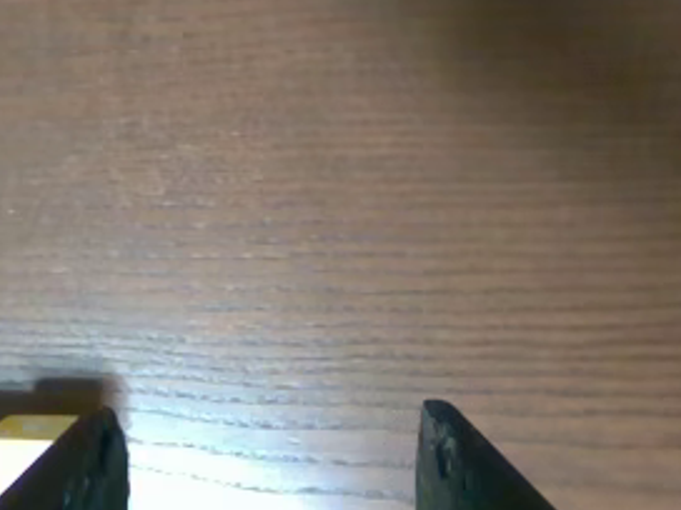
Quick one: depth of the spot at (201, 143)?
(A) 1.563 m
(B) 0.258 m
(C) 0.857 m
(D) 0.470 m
(B)
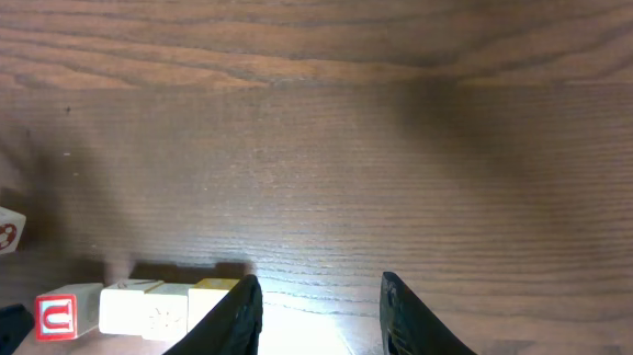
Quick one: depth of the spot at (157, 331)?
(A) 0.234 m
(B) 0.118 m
(A)
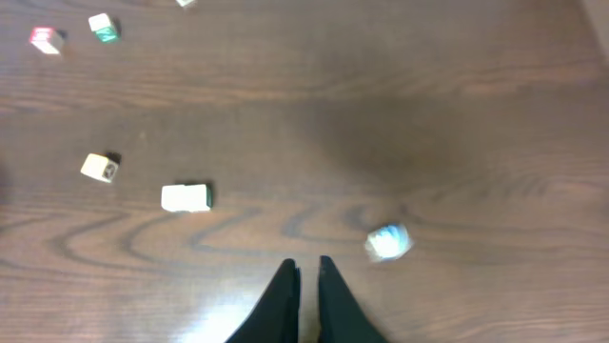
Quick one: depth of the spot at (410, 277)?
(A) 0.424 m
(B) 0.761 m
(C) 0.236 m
(A)
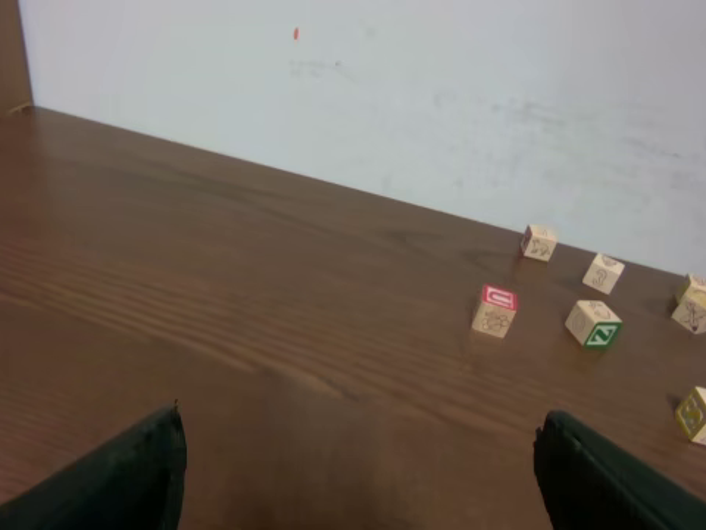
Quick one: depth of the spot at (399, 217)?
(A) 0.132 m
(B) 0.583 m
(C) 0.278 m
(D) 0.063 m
(B)
